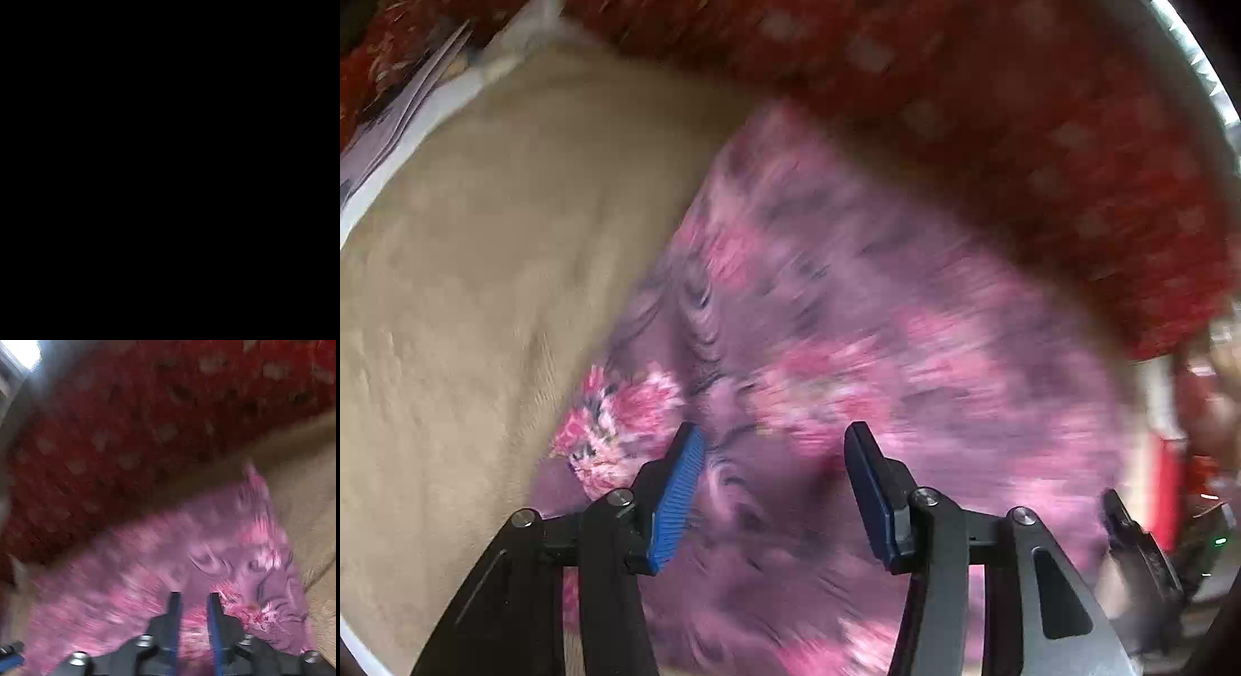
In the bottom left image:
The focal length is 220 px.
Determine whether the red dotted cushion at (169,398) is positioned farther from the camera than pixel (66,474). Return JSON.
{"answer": false}
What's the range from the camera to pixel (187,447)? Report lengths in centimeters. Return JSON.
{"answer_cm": 33.8}
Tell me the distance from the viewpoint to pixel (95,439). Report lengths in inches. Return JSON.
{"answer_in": 13.5}
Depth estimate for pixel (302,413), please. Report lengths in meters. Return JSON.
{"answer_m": 0.265}
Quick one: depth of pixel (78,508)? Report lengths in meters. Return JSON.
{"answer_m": 0.444}
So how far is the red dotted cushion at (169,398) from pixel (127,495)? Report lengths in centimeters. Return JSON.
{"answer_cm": 19.7}
